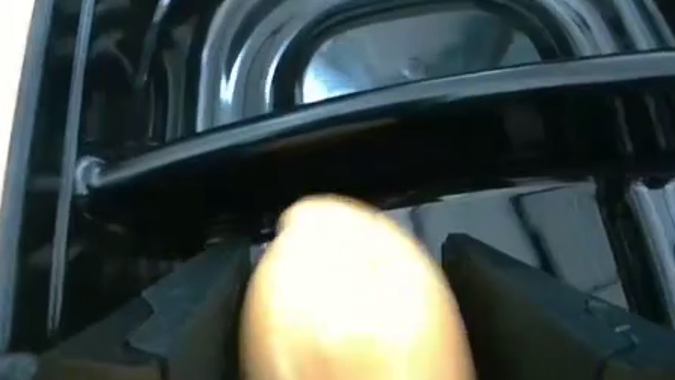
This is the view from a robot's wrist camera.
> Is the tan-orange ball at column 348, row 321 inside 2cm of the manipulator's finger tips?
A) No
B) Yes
A) No
